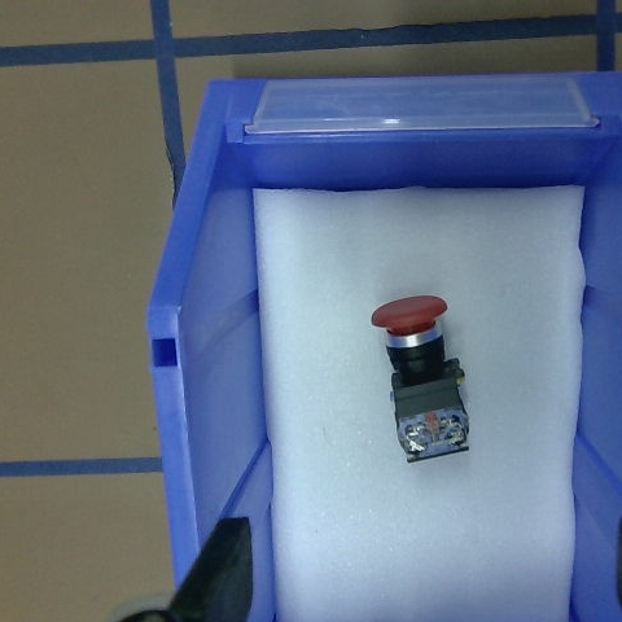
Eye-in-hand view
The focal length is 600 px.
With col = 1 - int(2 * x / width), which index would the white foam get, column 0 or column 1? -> Column 0
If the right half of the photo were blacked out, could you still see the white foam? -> No
